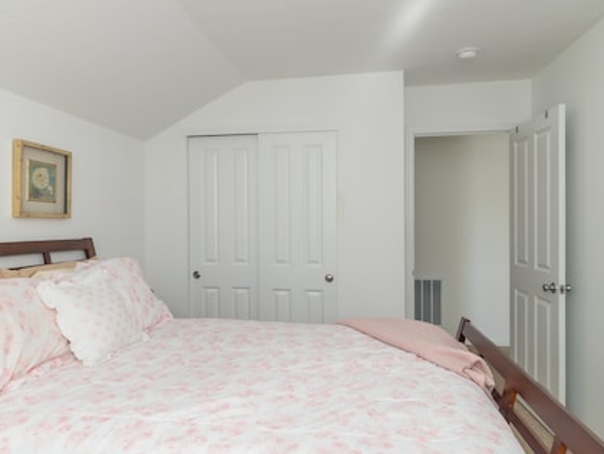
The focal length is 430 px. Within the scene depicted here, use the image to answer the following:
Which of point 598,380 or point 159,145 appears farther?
point 159,145

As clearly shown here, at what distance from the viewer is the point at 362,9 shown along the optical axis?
230 cm

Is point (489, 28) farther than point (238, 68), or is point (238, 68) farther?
point (238, 68)

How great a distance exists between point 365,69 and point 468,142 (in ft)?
6.78

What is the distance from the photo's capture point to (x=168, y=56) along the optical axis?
2.60 metres

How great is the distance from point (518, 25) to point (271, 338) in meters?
2.25

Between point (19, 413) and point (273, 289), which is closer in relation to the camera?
point (19, 413)

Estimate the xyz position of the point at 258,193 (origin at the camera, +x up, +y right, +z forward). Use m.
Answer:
(0.27, -0.36, 3.44)

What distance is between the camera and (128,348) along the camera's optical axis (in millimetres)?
1877

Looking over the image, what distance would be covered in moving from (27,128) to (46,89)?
235 mm

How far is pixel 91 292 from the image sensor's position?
181 cm

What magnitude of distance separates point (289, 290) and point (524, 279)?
5.73 feet

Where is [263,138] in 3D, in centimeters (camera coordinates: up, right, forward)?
(71, -32, 342)

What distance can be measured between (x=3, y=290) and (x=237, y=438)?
106cm

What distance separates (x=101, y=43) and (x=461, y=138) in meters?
3.83

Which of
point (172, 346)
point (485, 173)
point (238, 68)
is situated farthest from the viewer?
point (485, 173)

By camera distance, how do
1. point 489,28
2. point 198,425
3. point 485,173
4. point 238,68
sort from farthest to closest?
1. point 485,173
2. point 238,68
3. point 489,28
4. point 198,425

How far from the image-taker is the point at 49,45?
198 centimetres

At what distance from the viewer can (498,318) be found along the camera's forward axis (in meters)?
4.69

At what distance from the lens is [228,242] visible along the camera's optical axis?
3502mm

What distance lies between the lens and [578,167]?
2795mm

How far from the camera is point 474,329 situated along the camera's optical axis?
2.04 meters

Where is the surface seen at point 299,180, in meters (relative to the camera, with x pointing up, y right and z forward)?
(0.37, -0.03, 3.39)
